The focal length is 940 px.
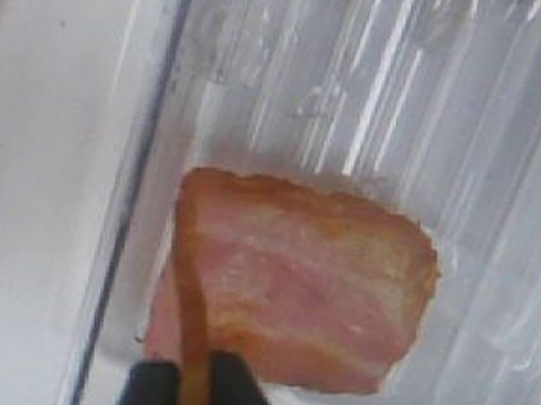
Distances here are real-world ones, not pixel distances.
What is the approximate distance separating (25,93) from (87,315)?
0.158 ft

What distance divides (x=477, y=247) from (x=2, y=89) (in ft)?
0.33

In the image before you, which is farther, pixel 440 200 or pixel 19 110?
pixel 440 200

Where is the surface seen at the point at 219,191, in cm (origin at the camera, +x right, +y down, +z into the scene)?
(-1.0, -0.2, 17.7)

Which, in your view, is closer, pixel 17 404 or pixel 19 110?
pixel 19 110

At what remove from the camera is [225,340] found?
0.630 ft

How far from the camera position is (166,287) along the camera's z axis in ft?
0.61

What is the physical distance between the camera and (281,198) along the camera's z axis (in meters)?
0.18

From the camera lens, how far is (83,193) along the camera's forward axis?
180mm

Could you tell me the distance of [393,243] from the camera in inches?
7.35

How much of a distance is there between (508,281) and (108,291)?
82 millimetres

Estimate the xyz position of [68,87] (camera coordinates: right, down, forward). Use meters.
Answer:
(-0.037, -0.021, 0.172)

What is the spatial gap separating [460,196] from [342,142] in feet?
0.09

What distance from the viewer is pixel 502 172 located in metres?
0.19

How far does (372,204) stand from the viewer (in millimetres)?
189

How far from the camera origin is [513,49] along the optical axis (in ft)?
0.60

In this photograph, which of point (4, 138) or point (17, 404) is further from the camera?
point (17, 404)

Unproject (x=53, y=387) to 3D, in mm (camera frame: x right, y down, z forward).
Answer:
(-45, 39, 194)

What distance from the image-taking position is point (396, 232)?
0.613 ft

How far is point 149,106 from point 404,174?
0.170 feet

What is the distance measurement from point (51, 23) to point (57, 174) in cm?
2.9
